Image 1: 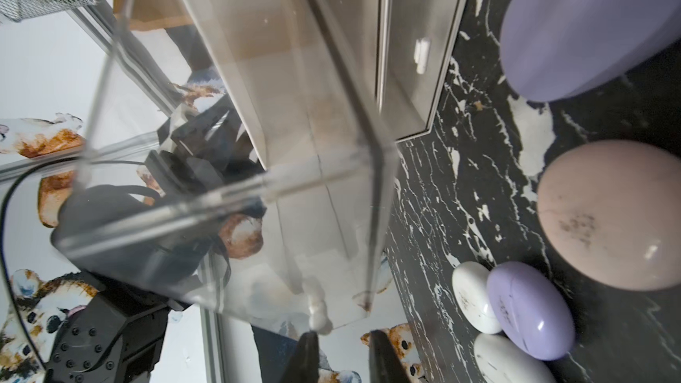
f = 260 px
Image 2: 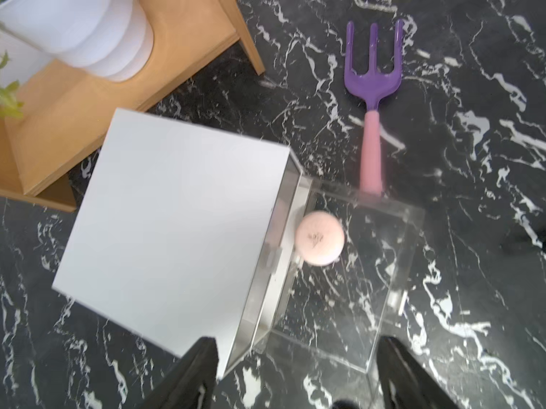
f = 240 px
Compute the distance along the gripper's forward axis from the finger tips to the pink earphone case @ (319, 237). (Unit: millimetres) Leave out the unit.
137

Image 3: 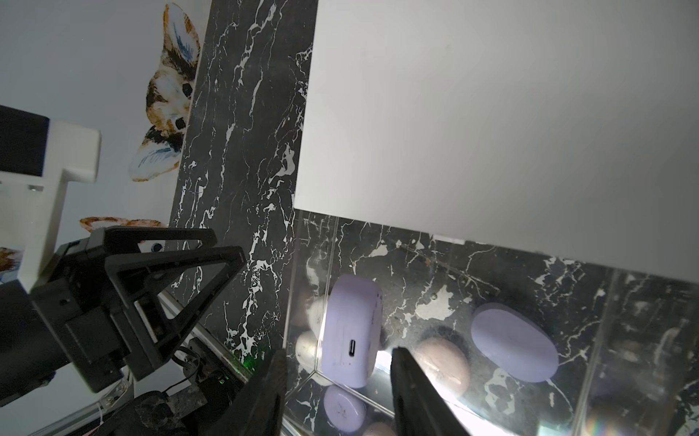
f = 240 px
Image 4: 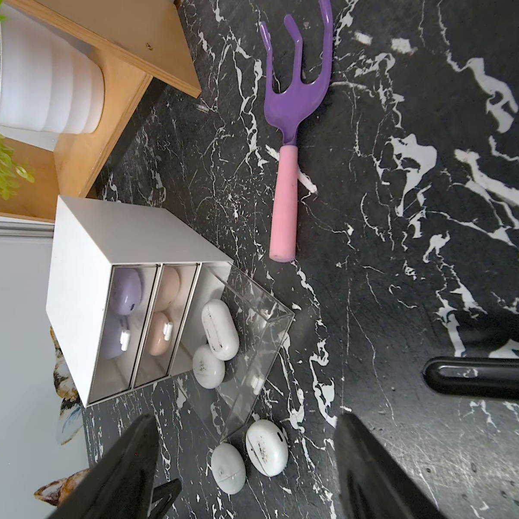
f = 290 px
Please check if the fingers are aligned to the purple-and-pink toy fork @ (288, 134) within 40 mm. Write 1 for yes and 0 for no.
0

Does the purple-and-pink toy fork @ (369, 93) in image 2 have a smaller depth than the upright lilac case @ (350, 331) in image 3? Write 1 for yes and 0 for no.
0

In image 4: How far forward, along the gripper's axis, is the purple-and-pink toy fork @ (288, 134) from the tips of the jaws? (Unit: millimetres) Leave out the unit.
242

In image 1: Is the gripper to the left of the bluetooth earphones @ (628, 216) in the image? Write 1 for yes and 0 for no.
1

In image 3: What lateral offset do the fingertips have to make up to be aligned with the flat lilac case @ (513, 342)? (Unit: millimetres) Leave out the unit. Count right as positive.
134

